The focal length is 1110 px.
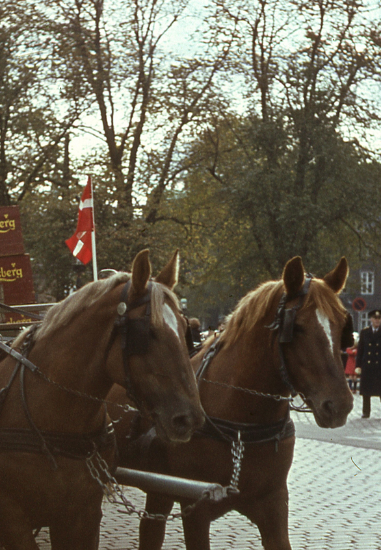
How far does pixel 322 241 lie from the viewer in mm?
32116

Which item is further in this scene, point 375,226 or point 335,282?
point 375,226

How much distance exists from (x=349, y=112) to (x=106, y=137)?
6.89 m

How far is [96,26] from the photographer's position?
31.1m

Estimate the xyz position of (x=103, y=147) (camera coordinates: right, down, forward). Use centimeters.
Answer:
(-252, -366, 3227)

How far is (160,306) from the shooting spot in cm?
460

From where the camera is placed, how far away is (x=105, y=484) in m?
4.91

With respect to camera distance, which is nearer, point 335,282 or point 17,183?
point 335,282

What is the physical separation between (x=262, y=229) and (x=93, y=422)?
26.9 m

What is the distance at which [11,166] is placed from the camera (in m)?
27.2

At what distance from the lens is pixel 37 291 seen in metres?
30.4

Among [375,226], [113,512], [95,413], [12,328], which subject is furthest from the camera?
[375,226]

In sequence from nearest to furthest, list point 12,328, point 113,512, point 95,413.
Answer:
point 95,413, point 12,328, point 113,512

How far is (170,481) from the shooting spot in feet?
15.6

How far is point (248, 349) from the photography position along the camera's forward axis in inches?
208

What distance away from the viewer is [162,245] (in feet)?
101

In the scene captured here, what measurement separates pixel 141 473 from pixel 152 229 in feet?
86.7

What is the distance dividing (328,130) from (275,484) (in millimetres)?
26489

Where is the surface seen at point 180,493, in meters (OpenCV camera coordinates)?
(-0.04, 0.92, 4.64)

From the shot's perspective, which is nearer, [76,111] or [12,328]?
[12,328]

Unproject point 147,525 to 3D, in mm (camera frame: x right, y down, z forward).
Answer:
(-224, 1329, 5797)

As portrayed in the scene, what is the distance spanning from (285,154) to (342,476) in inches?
781

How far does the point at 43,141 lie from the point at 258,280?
835 centimetres
